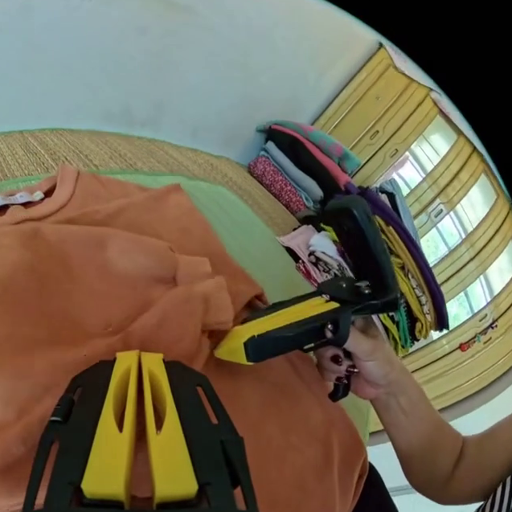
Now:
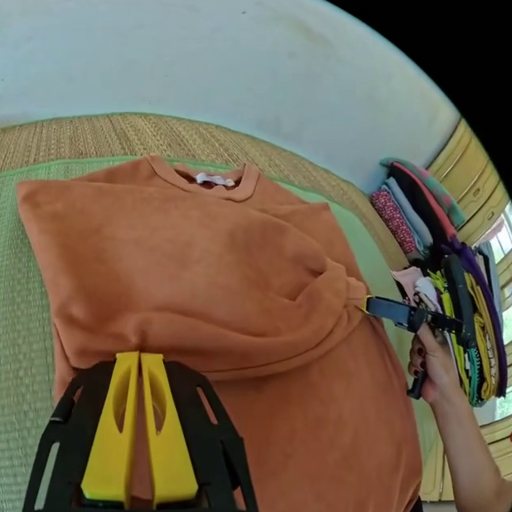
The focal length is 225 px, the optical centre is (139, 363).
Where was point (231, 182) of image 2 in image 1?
[39, 195]
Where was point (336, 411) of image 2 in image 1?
hidden
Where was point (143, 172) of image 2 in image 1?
out of view
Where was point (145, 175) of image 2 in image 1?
out of view
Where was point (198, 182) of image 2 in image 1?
out of view
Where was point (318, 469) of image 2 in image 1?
out of view
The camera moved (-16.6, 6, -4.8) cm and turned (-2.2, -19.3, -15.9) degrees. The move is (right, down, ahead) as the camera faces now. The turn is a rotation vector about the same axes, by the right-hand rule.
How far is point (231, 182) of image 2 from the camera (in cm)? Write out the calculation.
Same point in image 1: (39, 195)
Lens distortion: too large to triangulate
Depth by eye ≈ 34.3 cm
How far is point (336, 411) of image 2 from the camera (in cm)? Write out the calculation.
Same point in image 1: hidden, so can't triangulate
Depth by eye ≈ 24.9 cm
